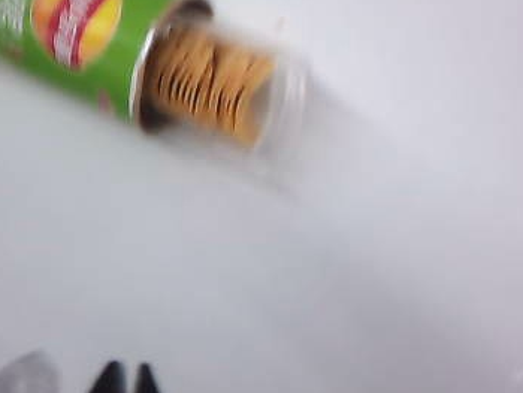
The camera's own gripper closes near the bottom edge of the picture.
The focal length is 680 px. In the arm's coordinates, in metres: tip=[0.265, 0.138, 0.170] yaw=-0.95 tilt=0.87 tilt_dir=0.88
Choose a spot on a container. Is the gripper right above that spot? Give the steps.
Container: at (265, 105)
Spot straight below the gripper: (324, 328)
Offset right in the image ≈ -0.017 m
Offset up in the image ≈ 0.095 m
Image right, in the arm's axes = (cos(yaw), sin(yaw)) = (cos(-0.95), sin(-0.95)) = (0.582, -0.813)
Image up, in the arm's axes = (-sin(yaw), cos(yaw)) = (0.813, 0.582)
Move = offset right × image right + offset up × image up = -0.017 × (0.582, -0.813) + 0.095 × (0.813, 0.582) = (0.067, 0.069) m
New position = tip + move = (0.265, 0.138) + (0.067, 0.069) = (0.332, 0.207) m
Length of the move = √(0.067² + 0.069²) = 0.096 m
Lined up (within 0.02 m)? 0.096 ≥ 0.02, so no
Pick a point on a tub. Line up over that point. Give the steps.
Tub: at (5, 8)
Spot straight below the gripper: (324, 328)
Offset right in the image ≈ -0.132 m
Offset up in the image ≈ 0.139 m
Image right, in the arm's axes = (cos(yaw), sin(yaw)) = (cos(-0.95), sin(-0.95)) = (0.582, -0.813)
Image up, in the arm's axes = (-sin(yaw), cos(yaw)) = (0.813, 0.582)
Move = offset right × image right + offset up × image up = -0.132 × (0.582, -0.813) + 0.139 × (0.813, 0.582) = (0.036, 0.188) m
New position = tip + move = (0.265, 0.138) + (0.036, 0.188) = (0.301, 0.326) m
Length of the move = √(0.036² + 0.188²) = 0.191 m
Already lined up (within 0.02 m)? 0.191 ≥ 0.02, so no
